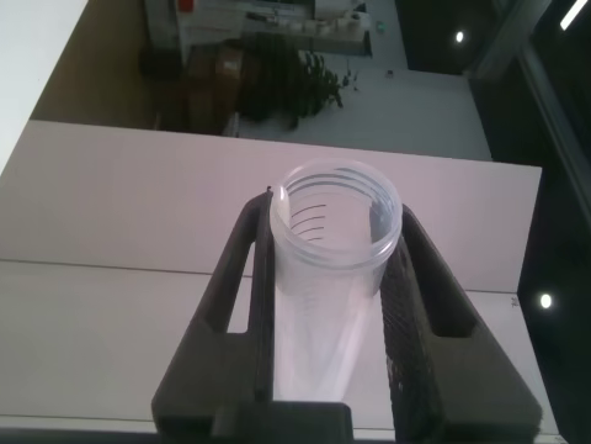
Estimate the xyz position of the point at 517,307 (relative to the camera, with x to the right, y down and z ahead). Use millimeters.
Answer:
(718, 277, 1288)

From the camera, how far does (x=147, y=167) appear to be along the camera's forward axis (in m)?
1.12

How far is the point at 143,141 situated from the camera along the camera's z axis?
1108 millimetres

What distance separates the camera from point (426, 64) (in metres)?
4.57

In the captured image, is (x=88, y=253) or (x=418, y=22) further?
(x=418, y=22)

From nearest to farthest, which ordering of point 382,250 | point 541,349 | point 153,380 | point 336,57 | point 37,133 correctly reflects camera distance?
point 382,250, point 153,380, point 37,133, point 541,349, point 336,57

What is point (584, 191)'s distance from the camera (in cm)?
326.8

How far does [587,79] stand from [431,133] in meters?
1.40

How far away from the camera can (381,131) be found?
4.17 metres

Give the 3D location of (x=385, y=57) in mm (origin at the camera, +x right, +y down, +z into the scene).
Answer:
(1029, -1869, 4568)

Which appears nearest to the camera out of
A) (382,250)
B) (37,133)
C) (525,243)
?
(382,250)

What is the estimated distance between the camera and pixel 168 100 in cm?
355.5

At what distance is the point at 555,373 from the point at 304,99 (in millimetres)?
3360

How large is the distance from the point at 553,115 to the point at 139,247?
155.24 inches

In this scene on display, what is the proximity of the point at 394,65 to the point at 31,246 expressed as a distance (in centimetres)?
433.9

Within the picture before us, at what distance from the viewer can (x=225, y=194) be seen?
1.16m

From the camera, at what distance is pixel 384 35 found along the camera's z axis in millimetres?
4590

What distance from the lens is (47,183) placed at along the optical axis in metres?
1.10

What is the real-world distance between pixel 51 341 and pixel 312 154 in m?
0.86

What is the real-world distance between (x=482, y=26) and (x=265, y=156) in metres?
4.41

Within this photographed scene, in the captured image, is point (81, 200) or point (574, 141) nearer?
point (81, 200)

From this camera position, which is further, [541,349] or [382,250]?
[541,349]

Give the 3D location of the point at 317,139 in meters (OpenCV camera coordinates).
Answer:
(0.216, -0.821, 4.036)
